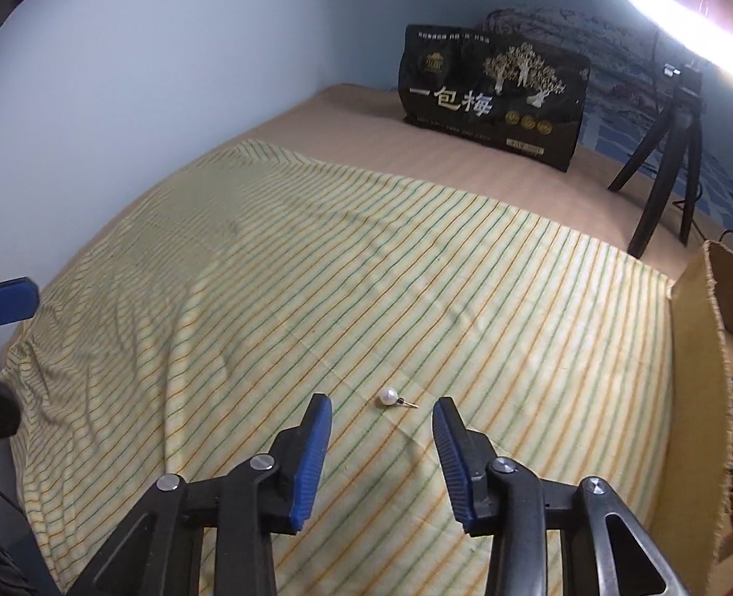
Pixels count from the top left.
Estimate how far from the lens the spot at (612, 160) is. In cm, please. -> 34.0cm
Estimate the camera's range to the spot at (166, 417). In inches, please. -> 6.0in
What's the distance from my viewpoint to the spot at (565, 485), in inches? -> 2.6in
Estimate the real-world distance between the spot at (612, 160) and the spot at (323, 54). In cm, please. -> 52.9cm
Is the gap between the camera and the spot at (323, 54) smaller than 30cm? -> no
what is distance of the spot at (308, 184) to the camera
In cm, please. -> 29.5cm
